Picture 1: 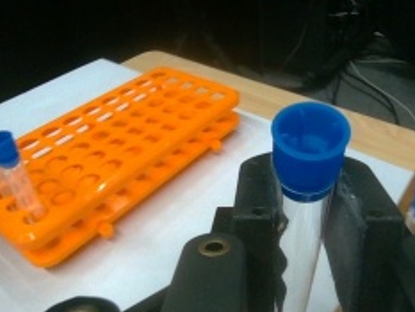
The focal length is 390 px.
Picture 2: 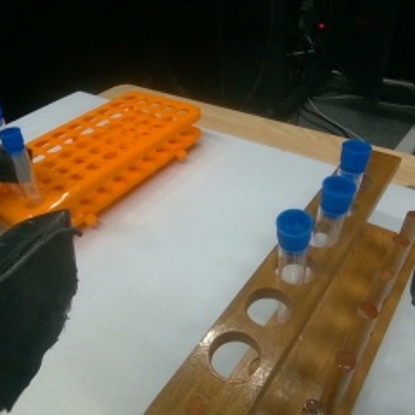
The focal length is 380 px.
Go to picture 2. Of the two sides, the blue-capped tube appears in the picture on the right.
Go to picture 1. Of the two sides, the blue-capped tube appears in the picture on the left.
